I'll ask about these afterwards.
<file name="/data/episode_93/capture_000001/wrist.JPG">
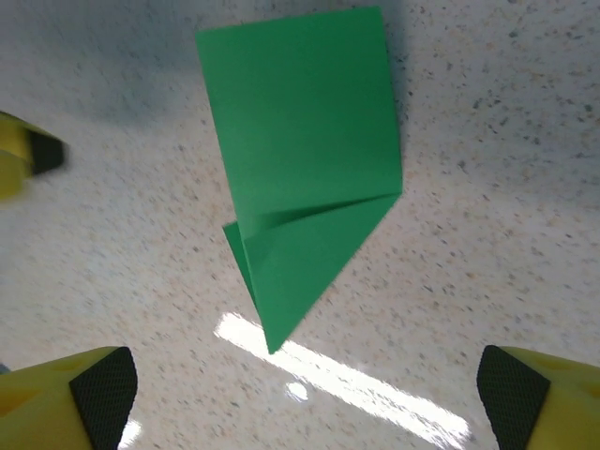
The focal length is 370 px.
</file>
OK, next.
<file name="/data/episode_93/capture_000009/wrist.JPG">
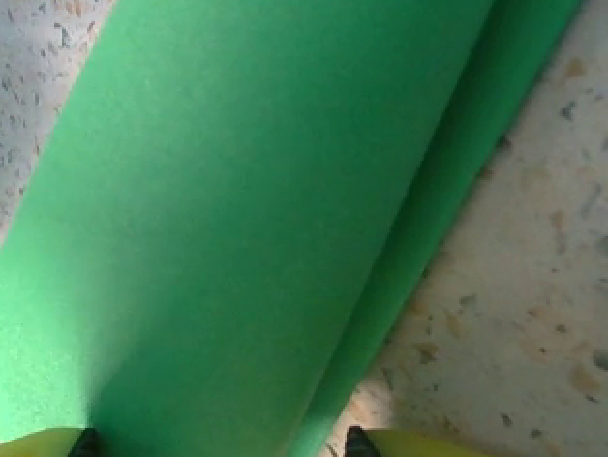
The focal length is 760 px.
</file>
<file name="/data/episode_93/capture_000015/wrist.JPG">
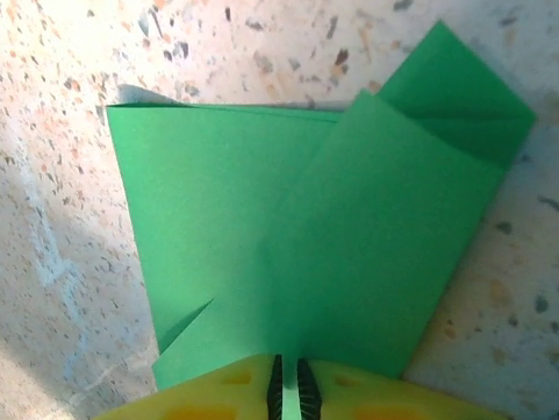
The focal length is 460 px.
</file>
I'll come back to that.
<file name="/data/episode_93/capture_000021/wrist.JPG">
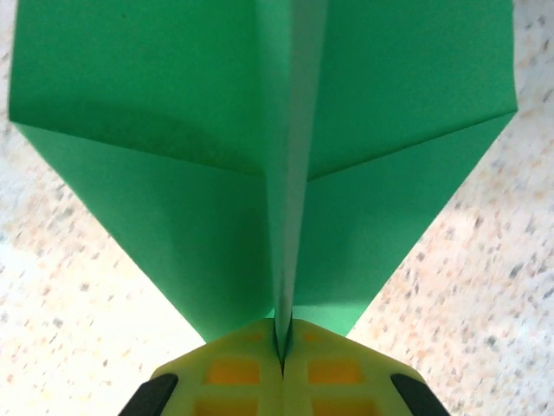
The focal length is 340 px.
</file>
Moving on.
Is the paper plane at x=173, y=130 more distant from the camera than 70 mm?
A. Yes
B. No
A
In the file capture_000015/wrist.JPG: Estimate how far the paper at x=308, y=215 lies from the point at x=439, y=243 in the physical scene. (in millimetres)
21 mm
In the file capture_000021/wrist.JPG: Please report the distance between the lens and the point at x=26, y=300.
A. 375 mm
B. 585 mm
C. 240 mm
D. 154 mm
D
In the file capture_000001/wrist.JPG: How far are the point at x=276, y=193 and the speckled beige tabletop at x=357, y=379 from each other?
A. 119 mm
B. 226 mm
A
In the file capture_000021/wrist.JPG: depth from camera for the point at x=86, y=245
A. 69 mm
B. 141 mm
B
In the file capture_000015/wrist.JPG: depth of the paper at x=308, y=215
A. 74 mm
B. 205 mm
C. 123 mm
A
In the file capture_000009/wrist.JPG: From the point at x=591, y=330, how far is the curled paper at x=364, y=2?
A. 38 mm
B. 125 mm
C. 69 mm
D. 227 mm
A
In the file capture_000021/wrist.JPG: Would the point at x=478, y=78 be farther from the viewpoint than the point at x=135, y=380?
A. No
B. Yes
A
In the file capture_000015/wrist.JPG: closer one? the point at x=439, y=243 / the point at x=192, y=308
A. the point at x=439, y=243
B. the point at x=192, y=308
A
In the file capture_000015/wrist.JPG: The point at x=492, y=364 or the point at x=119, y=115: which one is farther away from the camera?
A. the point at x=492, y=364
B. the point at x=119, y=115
B
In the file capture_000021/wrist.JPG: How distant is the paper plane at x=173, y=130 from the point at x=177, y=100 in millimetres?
8 mm
